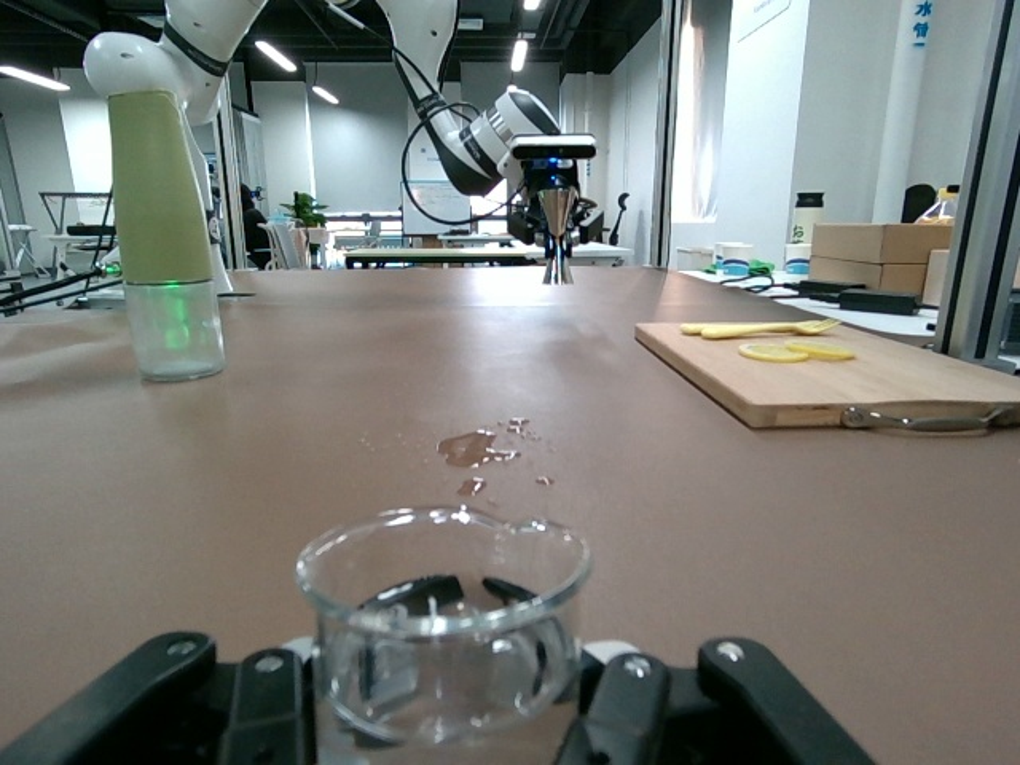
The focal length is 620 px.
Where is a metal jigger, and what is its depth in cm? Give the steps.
Pixel: (558, 200)
Edge pixels: (557, 187), (557, 282)
Size in the image = 282 - 187 = 95 px
Physical size: about 12.9 cm
Distance from the camera = focal length * physical size / size in the image = 620 * 12.9 / 95 = 84.2 cm
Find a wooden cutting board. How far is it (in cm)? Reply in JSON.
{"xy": [894, 378], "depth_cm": 46.6}
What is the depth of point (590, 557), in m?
0.25
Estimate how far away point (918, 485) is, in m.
0.32
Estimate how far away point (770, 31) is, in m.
3.00
